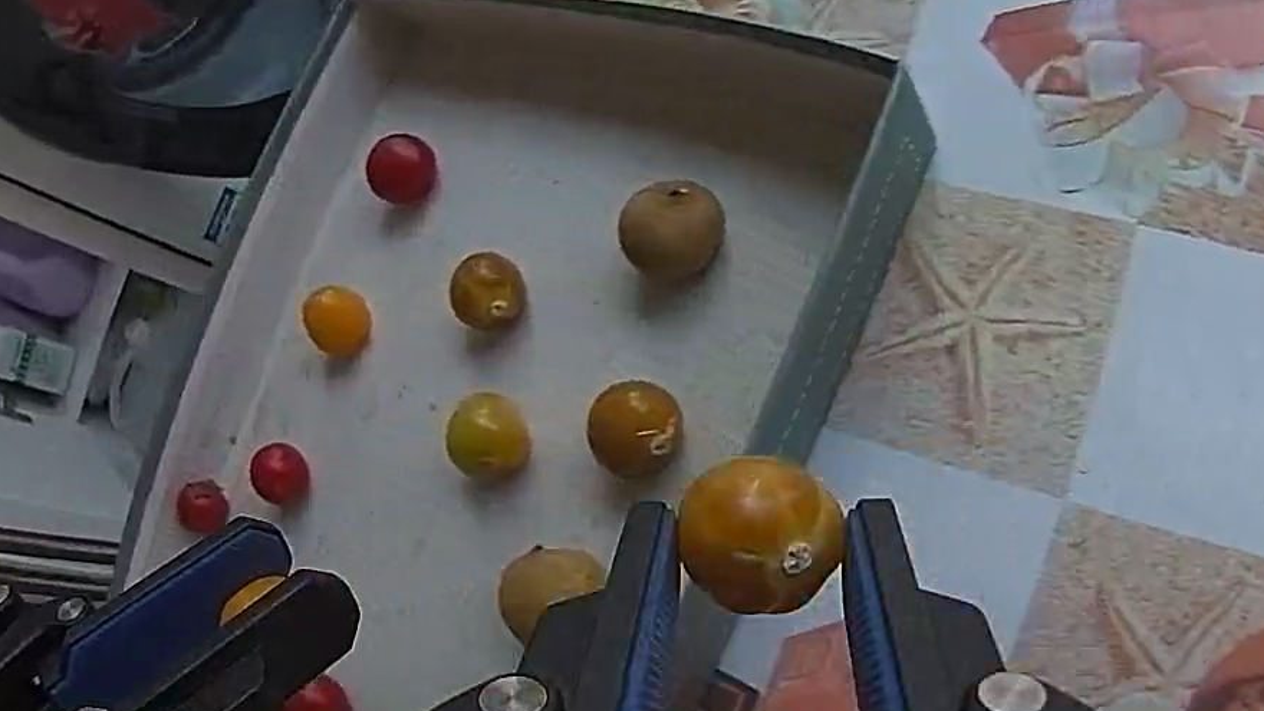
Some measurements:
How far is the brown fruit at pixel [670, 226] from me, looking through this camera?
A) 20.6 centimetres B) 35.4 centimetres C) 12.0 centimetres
A
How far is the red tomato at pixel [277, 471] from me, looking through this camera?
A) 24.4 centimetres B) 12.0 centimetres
A
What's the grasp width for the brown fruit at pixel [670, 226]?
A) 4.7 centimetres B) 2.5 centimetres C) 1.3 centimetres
B
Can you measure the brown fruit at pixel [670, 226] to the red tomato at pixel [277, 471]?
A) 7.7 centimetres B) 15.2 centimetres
B
